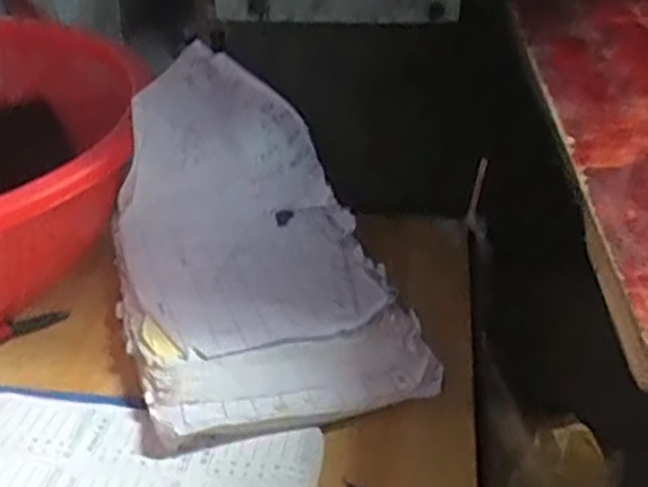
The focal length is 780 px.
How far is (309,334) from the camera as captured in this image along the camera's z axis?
553 mm

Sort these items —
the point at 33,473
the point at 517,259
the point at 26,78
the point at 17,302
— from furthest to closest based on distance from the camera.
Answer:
1. the point at 26,78
2. the point at 517,259
3. the point at 17,302
4. the point at 33,473

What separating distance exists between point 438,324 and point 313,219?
149mm

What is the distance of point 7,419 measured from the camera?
488 millimetres

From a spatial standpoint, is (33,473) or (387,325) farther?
(387,325)

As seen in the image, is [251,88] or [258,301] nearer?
[258,301]

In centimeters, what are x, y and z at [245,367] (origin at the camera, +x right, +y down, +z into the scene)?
(-5.2, 8.3, 52.3)

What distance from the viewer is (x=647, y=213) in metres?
0.290

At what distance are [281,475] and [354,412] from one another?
0.072m

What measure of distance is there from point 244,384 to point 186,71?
9.50 inches

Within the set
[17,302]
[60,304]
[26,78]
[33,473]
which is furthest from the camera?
[26,78]

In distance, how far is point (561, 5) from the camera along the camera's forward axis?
2.005 ft

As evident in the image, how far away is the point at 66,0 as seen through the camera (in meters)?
2.461

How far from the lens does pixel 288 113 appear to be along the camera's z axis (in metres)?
0.656

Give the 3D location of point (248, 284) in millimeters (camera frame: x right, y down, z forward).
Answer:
(-58, 32, 601)

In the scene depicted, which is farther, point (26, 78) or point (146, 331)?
point (26, 78)

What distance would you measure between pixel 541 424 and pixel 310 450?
409mm

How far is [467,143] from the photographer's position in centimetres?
66.3

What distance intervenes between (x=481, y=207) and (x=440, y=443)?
285 millimetres

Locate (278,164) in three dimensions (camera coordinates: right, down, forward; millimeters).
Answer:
(-37, -65, 645)

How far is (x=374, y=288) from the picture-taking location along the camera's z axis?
1.923ft

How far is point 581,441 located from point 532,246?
0.811ft

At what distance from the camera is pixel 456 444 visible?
0.488 meters
